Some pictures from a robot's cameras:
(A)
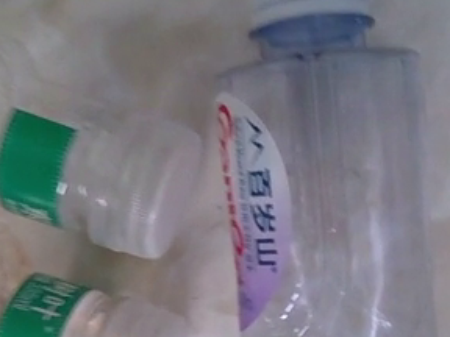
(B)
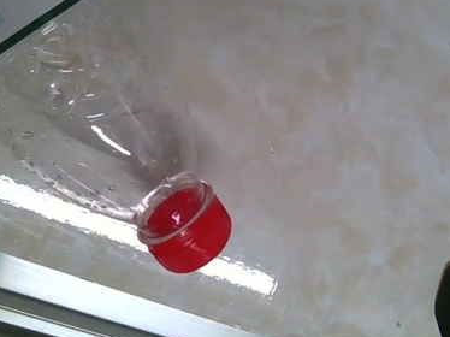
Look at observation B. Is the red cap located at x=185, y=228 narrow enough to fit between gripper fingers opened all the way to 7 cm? Yes
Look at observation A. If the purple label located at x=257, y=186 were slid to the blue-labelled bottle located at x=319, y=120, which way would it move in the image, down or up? Up
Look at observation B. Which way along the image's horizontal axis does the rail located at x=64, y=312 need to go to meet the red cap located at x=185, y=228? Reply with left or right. Right
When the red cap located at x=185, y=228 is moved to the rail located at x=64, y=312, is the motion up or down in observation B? Down
